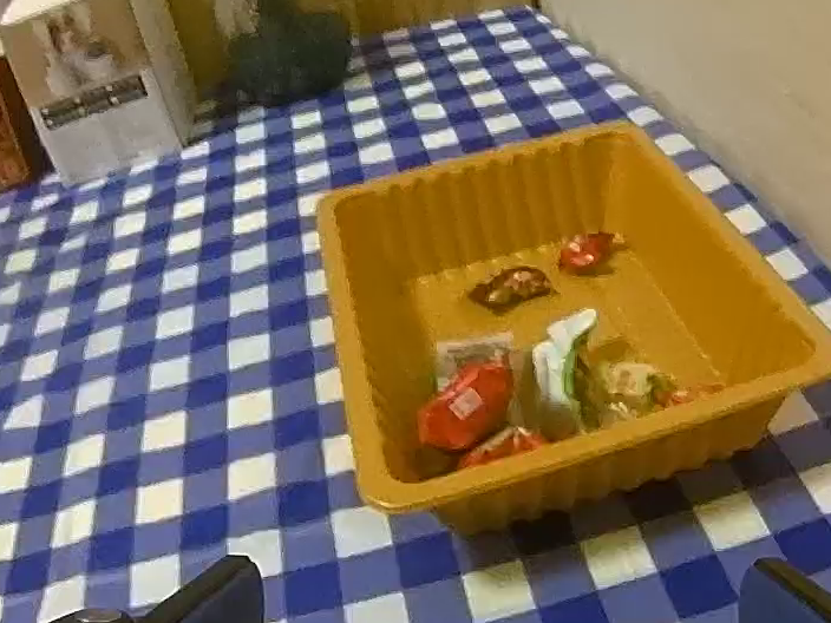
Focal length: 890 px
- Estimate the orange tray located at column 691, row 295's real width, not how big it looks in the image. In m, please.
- Something like 0.217 m.
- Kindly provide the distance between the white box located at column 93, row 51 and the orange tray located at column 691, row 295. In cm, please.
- About 59.0 cm apart.
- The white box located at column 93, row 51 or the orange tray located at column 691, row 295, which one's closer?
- The nearer one is the orange tray.
